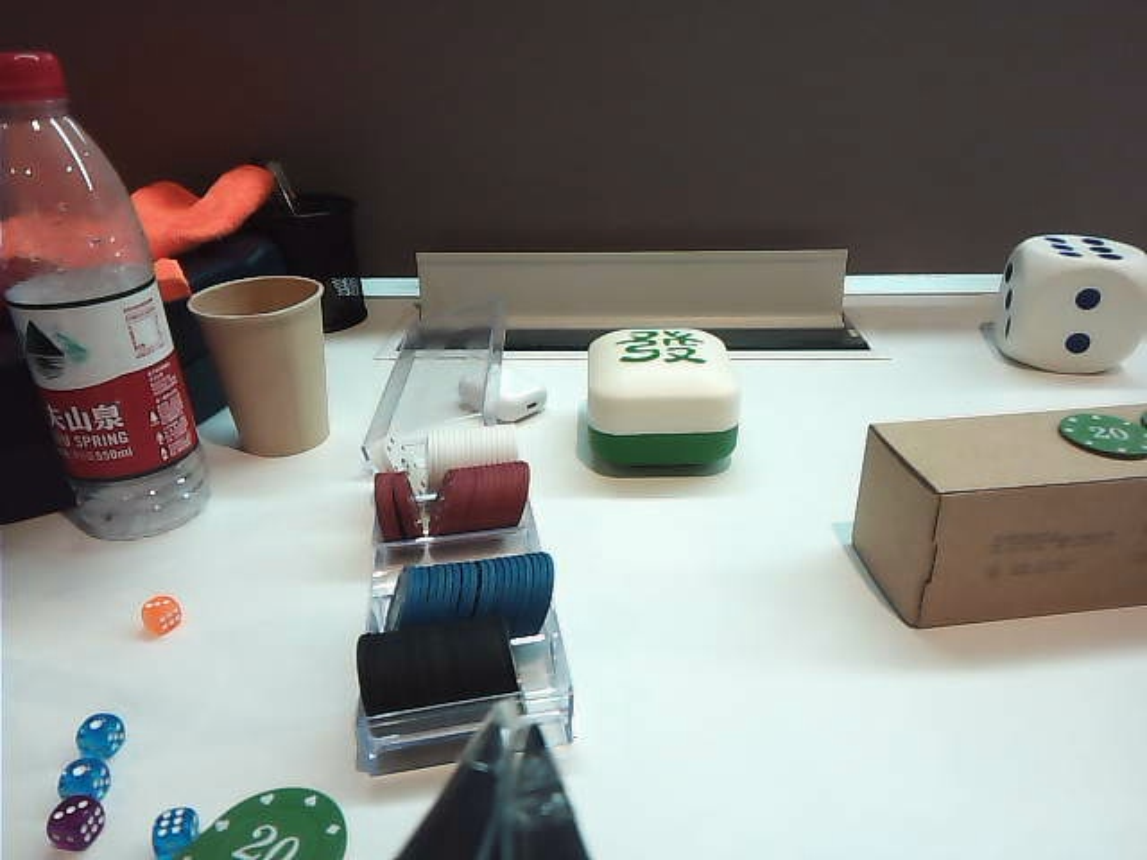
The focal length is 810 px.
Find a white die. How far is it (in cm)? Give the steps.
Pixel: (1072, 291)
Endpoints: (1070, 235), (1070, 371)
Size in pixels = 371 - 235 = 136 px
True size ≈ 10.3 cm
Depth = focal length × true size / size in pixels = 810 × 10.3 / 136 = 61.3 cm
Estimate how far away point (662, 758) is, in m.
0.291
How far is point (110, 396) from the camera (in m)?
0.386
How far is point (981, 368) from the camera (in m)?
0.596
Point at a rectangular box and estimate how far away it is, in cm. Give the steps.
Pixel: (990, 520)
Endpoints: (995, 417), (1010, 617)
Size in pixels = √((1010 - 995)² + (617 - 417)²) = 201 px
True size ≈ 8.9 cm
Depth = focal length × true size / size in pixels = 810 × 8.9 / 201 = 35.9 cm
